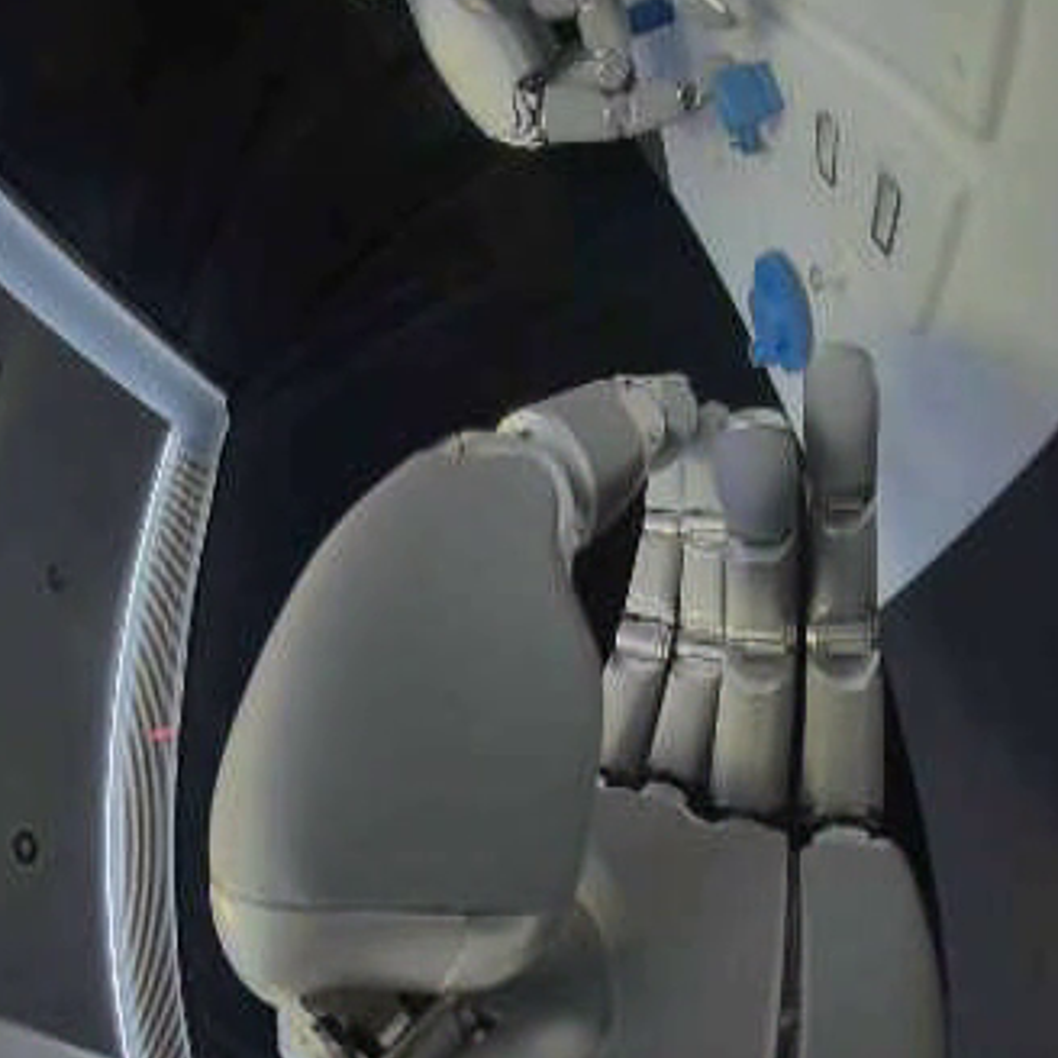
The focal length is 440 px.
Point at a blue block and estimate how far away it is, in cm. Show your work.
Pixel: (782, 311)
Opposite edges: (778, 253), (785, 368)
Span in the image = sqrt((785 - 778)^2 + (368 - 253)^2) = 115 px
True span ≈ 5.5 cm
Distance from the camera = focal length * true span / span in the image = 440 * 5.5 / 115 = 21.0 cm
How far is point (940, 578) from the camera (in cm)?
14.5
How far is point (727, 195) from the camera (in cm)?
25.5
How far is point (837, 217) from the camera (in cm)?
13.8
